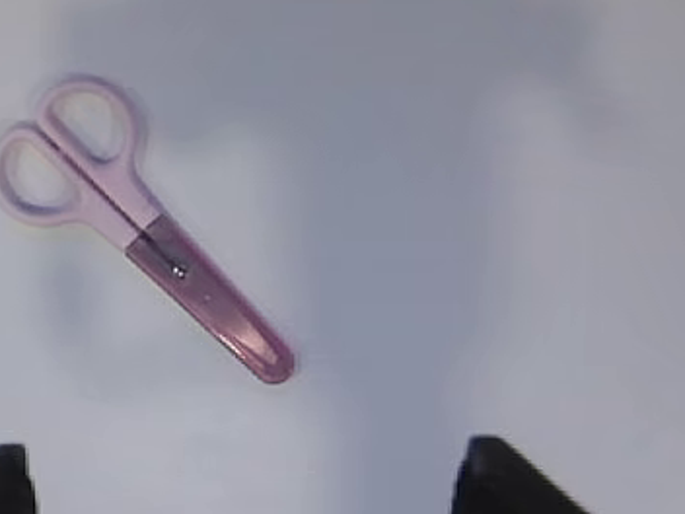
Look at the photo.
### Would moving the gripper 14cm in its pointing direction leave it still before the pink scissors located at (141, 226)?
yes

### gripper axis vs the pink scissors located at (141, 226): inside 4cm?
no

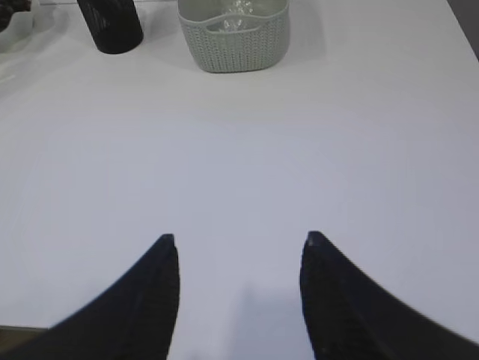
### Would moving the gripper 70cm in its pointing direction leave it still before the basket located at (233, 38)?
no

